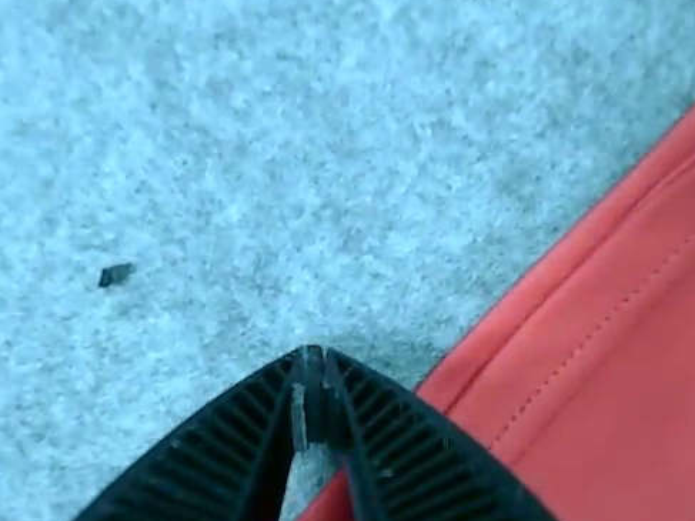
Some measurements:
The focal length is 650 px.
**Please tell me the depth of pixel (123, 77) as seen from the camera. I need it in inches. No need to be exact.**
The depth is 5 in.

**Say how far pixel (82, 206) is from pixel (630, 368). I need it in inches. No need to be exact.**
About 4 in, straight-line.

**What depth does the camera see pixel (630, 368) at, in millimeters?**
The depth is 122 mm.

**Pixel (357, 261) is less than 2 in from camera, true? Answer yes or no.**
No

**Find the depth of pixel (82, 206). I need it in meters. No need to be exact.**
Approximately 0.12 m.

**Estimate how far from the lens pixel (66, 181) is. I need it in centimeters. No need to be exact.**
The camera is 12 cm from pixel (66, 181).

